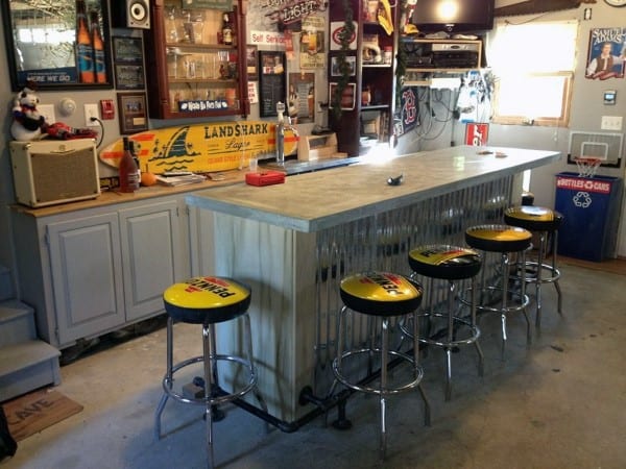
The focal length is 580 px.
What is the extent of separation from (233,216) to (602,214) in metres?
3.68

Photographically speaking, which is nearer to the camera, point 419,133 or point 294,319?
point 294,319

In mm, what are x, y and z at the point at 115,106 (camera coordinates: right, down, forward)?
(-1205, -779, 3531)

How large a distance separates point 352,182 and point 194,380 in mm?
1245

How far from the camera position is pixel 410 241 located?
10.2 ft

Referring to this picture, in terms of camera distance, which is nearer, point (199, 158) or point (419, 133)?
point (199, 158)

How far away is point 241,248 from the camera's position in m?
2.54

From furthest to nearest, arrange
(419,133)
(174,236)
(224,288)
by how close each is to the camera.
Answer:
(419,133)
(174,236)
(224,288)

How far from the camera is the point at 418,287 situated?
2.47 metres

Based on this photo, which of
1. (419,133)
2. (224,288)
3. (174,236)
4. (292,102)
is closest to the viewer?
(224,288)

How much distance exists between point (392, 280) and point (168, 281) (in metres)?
1.62

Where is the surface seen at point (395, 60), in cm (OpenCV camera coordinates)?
(72, -150, 502)

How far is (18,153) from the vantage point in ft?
9.83

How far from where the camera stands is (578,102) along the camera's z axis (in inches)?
201

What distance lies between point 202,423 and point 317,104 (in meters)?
3.02

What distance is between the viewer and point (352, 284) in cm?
242

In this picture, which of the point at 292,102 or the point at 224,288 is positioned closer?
the point at 224,288

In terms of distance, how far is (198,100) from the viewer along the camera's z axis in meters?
3.88

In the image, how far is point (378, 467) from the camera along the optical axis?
2.32 metres

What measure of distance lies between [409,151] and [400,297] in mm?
4042

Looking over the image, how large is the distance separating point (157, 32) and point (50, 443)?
234 cm

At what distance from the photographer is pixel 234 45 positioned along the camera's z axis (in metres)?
3.99

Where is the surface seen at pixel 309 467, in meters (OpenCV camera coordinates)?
(-0.01, 0.93, 2.32)
